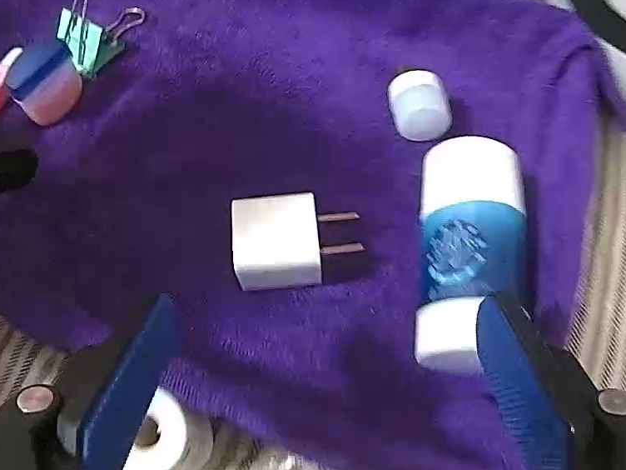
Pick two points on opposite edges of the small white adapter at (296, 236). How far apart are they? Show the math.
Actual span ~ 3.1 cm
Endpoints: (292, 194), (301, 286)
Span in pixels = sqrt((301 - 292)**2 + (286 - 194)**2) = 92 px
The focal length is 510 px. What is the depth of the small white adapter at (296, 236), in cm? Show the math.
Distance from the camera = focal length * actual span / span in pixels = 510 * 3.1 / 92 = 17.2 cm
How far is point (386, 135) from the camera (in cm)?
21.9
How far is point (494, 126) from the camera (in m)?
0.221
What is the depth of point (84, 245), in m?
0.192
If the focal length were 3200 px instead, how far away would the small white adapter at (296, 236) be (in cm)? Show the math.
Distance from the camera = focal length * actual span / span in pixels = 3200 * 3.1 / 92 = 107.8 cm
